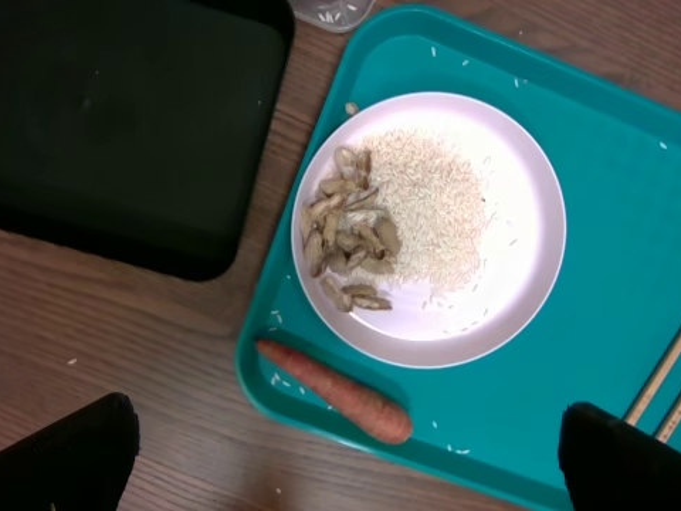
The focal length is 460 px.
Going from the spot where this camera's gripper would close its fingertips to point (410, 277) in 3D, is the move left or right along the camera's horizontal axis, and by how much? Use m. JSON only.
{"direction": "right", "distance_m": 0.049}

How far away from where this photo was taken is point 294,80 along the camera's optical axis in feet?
1.051

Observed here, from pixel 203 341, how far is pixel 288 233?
0.333 feet

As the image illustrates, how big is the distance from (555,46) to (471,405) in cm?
26.7

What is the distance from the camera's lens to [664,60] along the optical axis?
0.323 metres

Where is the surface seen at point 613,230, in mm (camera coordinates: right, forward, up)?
(201, 332, 18)

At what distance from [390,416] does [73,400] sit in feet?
0.764

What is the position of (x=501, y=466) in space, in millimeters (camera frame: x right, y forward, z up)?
(124, 350, -162)

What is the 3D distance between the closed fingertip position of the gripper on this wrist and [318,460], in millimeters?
282

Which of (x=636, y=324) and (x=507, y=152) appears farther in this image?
(x=636, y=324)

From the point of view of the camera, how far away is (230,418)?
344 mm

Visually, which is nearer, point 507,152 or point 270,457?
point 507,152

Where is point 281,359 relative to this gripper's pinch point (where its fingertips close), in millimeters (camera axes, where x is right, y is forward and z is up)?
(-42, 228, -39)

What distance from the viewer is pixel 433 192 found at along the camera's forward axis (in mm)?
320

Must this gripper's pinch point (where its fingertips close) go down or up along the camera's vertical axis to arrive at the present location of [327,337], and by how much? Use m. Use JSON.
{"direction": "down", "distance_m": 0.025}

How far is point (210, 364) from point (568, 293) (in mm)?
269

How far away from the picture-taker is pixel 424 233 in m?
0.322

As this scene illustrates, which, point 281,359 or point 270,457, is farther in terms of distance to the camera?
point 270,457

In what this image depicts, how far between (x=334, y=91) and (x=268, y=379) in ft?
0.685

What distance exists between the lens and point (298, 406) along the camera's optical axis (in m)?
0.339

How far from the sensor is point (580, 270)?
335 millimetres

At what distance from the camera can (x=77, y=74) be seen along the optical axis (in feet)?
1.037

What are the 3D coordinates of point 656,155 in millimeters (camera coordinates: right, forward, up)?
(230, 327, 73)

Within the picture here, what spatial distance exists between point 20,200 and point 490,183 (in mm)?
330

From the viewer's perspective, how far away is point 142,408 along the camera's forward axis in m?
0.342
